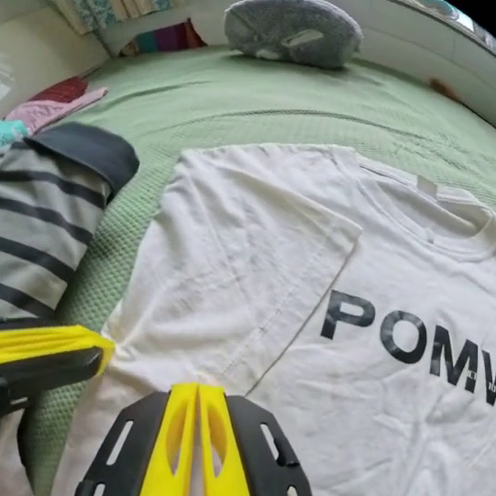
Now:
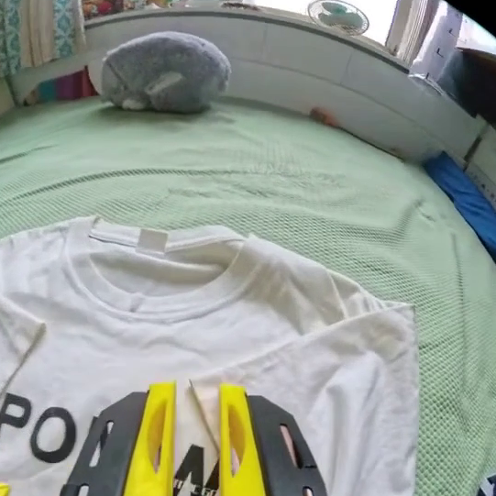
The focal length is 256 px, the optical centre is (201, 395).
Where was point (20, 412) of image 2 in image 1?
[359, 311]
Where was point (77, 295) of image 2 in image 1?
[380, 214]
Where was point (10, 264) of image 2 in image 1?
[276, 169]
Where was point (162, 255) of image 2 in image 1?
[437, 202]
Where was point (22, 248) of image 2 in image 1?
[281, 158]
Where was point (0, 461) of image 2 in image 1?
[342, 361]
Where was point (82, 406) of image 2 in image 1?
[426, 314]
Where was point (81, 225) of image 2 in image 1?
[343, 151]
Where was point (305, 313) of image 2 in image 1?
out of view
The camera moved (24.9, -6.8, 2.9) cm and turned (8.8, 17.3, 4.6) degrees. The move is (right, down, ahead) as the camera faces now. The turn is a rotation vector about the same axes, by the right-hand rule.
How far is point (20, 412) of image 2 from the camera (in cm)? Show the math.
Same point in image 1: (359, 311)
Lens distortion: too large to triangulate
Depth by eye ≈ 21.5 cm
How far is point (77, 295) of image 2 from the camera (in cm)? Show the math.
Same point in image 1: (380, 214)
Lens distortion: too large to triangulate
Depth by eye ≈ 25.2 cm
